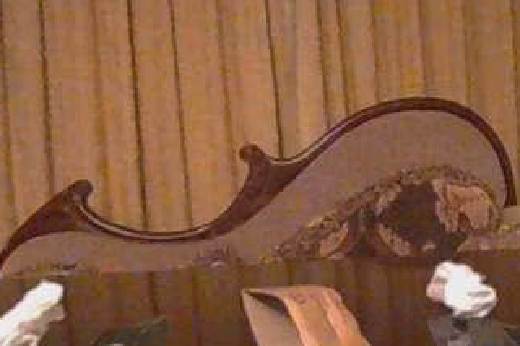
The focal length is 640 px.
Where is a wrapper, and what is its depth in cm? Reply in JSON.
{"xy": [304, 327], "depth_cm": 43.6}
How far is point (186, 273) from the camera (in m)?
0.80
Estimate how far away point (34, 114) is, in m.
2.56
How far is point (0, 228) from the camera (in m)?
2.61
